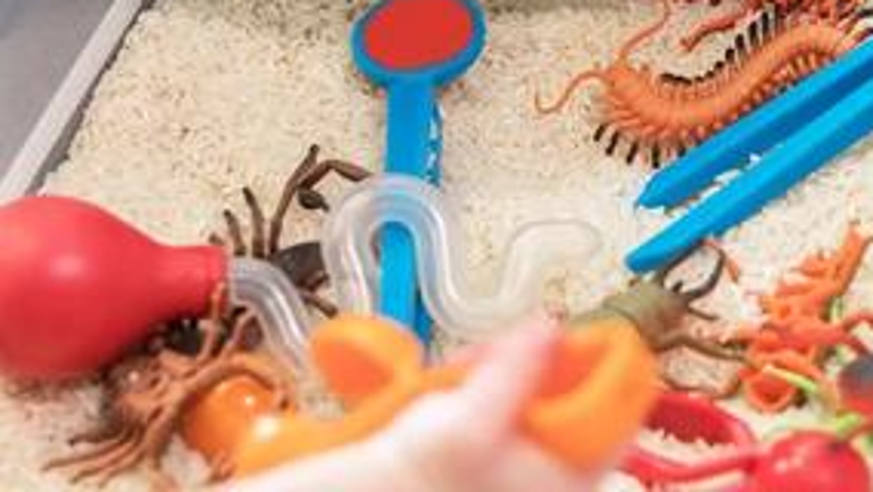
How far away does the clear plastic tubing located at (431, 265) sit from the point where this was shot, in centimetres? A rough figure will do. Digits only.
80
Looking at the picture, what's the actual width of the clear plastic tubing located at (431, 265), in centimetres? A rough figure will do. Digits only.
4
